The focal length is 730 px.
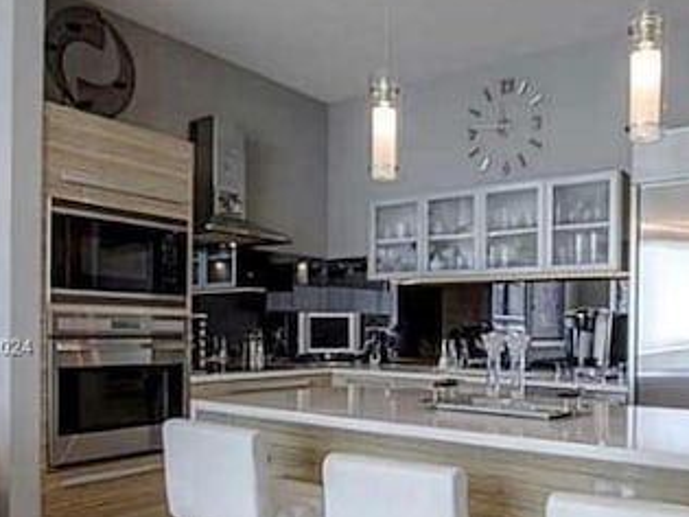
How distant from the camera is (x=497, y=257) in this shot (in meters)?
4.71

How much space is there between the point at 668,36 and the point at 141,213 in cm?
314

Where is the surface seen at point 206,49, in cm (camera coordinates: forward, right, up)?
(509, -86, 132)

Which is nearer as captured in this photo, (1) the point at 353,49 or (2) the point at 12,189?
(2) the point at 12,189

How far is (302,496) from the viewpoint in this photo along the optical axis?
2350mm

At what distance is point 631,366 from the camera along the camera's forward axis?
3.59 metres

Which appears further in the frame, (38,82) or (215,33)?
(215,33)

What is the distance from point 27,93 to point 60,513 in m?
1.93

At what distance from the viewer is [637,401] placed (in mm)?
3530

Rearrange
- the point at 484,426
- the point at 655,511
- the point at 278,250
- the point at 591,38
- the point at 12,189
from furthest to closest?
the point at 278,250
the point at 591,38
the point at 12,189
the point at 484,426
the point at 655,511

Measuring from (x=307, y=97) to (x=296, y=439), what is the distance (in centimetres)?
380

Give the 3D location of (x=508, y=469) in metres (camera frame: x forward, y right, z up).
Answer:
(2.03, 0.48, -0.61)

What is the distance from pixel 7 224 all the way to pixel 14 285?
0.27 metres

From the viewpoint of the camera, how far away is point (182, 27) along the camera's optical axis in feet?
15.6

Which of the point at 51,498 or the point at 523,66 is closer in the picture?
the point at 51,498

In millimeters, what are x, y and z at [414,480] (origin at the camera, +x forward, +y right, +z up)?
(1710, 169, -536)

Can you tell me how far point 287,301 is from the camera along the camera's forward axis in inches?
226

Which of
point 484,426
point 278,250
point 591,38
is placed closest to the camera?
point 484,426

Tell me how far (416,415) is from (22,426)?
2.02m

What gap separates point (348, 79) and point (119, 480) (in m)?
3.21

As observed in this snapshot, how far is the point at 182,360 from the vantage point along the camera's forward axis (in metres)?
4.16

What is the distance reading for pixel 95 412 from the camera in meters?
3.74

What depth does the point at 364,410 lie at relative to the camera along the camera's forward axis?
7.77 ft
